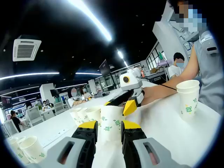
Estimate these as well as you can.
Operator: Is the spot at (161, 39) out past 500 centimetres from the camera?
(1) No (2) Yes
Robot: 1
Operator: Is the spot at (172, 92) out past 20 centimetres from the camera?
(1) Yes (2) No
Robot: 1
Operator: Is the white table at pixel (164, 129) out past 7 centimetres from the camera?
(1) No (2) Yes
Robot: 2
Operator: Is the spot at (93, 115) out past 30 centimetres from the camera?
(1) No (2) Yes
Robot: 1
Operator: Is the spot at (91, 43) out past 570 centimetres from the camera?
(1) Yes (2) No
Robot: 2
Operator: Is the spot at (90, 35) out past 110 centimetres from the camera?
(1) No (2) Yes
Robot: 2
